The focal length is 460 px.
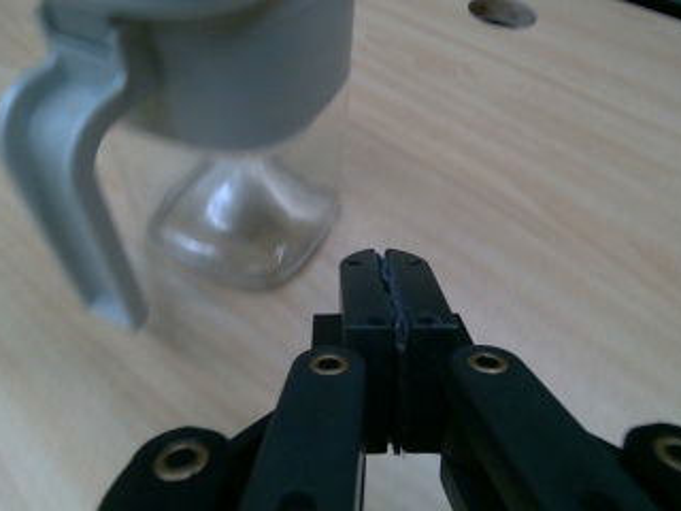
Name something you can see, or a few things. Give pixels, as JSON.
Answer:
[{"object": "jug", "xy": [243, 96]}]

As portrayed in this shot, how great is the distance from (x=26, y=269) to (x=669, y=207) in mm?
284

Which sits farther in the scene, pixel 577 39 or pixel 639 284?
pixel 577 39

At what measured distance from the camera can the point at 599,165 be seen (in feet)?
0.773

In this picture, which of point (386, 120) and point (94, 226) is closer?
point (94, 226)

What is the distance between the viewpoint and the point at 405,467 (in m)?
0.144

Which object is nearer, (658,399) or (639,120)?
(658,399)

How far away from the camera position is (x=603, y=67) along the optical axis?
0.293 metres

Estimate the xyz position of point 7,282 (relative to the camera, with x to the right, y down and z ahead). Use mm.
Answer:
(-127, 10, 175)

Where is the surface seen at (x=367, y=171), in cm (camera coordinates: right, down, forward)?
(1.3, -4.1, 22.4)

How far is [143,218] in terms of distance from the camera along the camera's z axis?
0.650 ft

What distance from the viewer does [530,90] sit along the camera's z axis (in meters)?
0.274

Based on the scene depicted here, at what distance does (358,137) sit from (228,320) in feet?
0.395

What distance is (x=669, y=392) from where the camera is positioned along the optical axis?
16.3 cm

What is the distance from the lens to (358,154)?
9.12 inches

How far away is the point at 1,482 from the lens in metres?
0.135

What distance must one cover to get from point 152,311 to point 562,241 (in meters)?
0.173

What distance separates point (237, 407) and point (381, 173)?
0.127 meters
